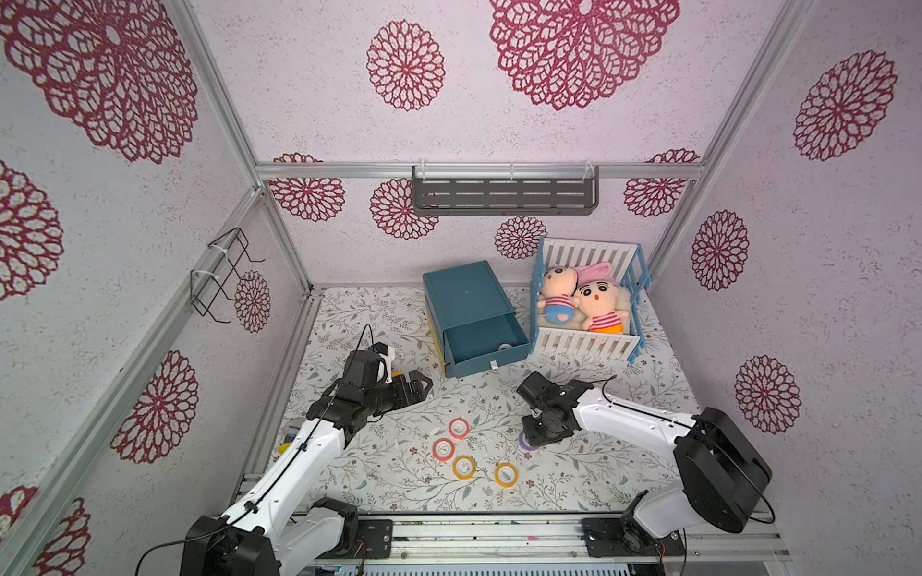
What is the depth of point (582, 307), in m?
1.024
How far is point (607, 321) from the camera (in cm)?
100.6
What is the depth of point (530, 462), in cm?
86.8
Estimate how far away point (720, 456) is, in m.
0.492
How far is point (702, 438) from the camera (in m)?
0.489
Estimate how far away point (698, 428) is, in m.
0.481
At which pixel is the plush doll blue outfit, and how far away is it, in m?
(560, 284), 1.048 m
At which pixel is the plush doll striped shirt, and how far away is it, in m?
(597, 301), 1.006 m
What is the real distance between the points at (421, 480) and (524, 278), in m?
0.750
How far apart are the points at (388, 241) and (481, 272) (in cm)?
36.5
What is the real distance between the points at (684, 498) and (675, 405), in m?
0.515
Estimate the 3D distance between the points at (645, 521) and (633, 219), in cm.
84.1
